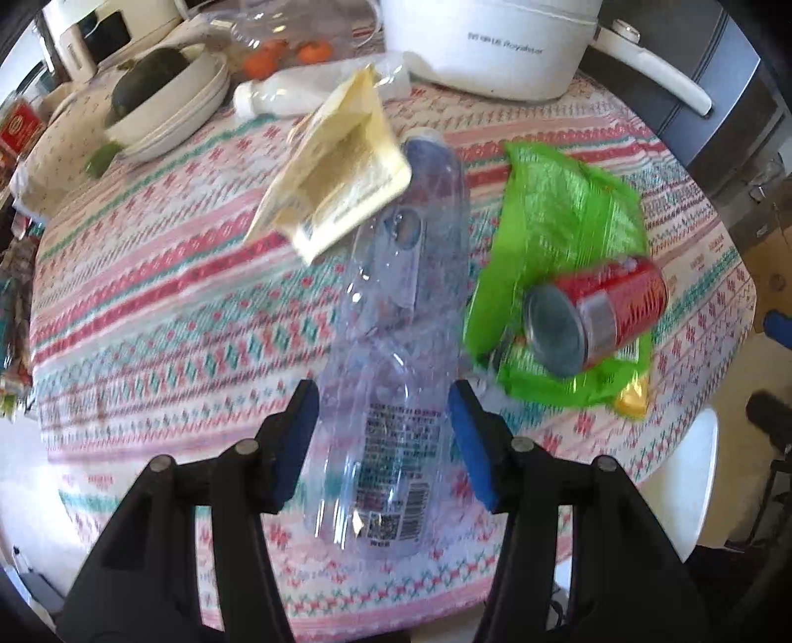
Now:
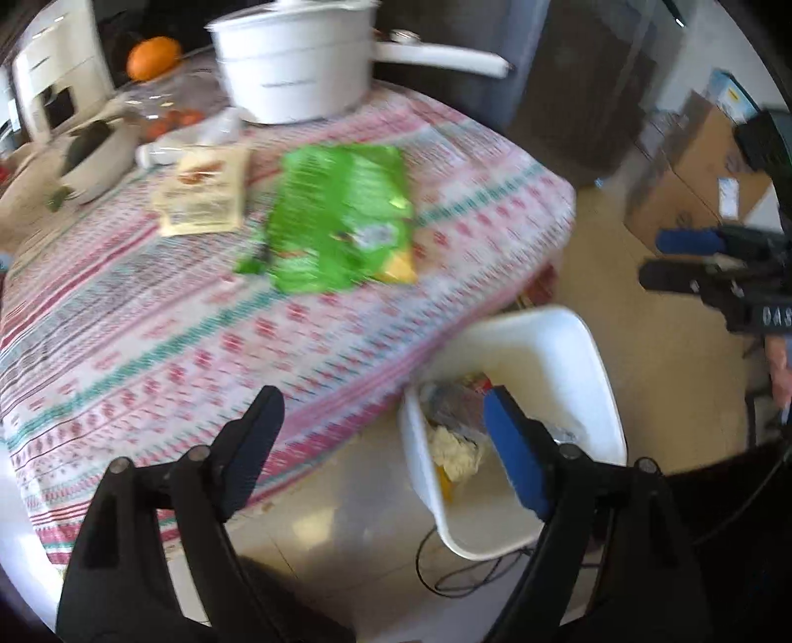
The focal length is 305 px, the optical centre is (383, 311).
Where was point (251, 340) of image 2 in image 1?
hidden
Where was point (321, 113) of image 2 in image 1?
[529, 95]
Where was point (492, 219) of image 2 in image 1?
[707, 322]
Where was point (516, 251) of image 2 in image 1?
[717, 367]
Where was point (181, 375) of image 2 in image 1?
hidden
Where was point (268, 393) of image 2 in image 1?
on the gripper
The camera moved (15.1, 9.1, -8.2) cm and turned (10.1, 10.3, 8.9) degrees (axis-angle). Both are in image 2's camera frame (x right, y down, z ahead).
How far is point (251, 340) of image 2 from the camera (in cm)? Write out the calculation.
In image 1: hidden, so can't triangulate
Estimated depth ≈ 21.6 cm
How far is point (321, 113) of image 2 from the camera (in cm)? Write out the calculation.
In image 1: (529, 95)
Lens distortion: too large to triangulate
Estimated depth ≈ 34.4 cm
